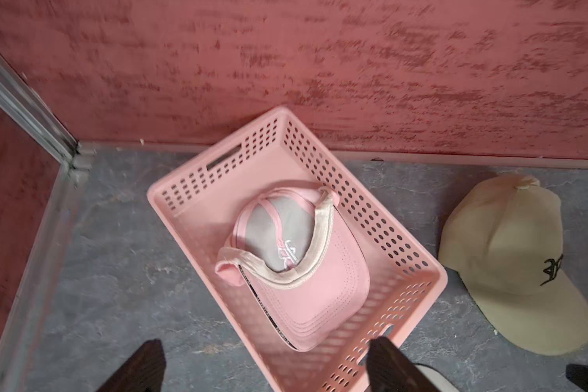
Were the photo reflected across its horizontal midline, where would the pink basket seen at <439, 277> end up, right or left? right
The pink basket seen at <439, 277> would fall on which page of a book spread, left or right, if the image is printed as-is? right
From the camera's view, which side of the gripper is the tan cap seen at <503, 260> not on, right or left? left
